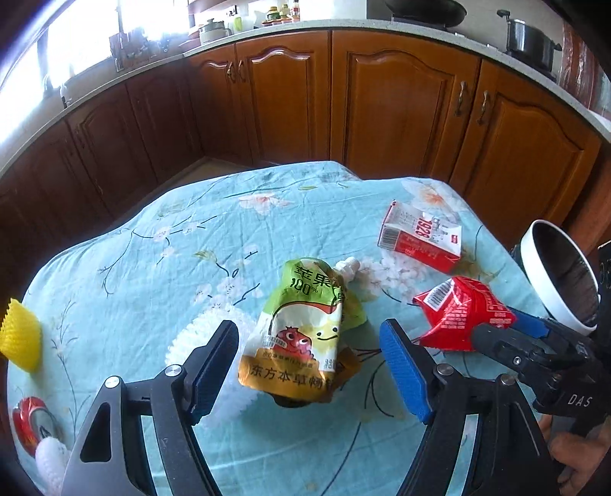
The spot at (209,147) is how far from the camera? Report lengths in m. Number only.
1.160
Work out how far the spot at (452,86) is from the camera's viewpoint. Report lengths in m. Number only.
0.408
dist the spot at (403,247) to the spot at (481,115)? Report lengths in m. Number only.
0.540
